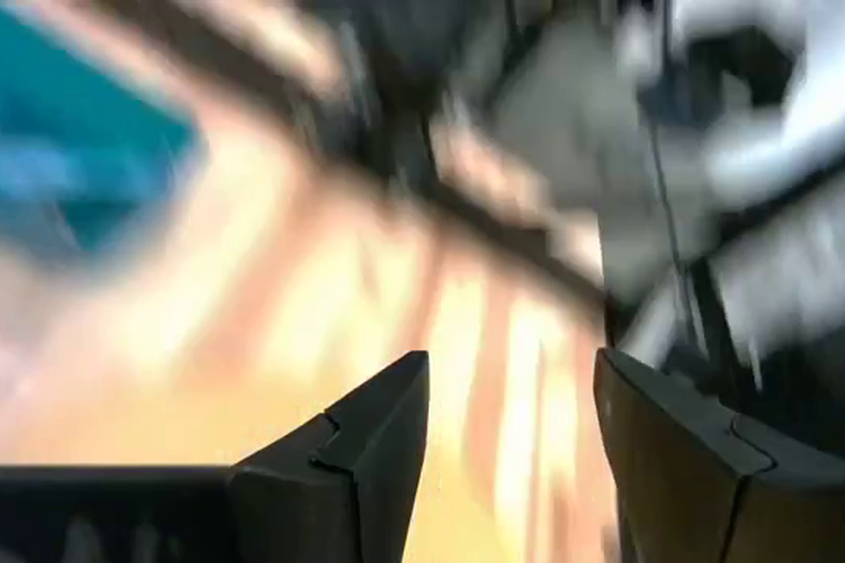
How far would the fingers have to move in a straight line to touch the blue bin @ (57,102) in centimeters? Leave out the unit.
=> 43
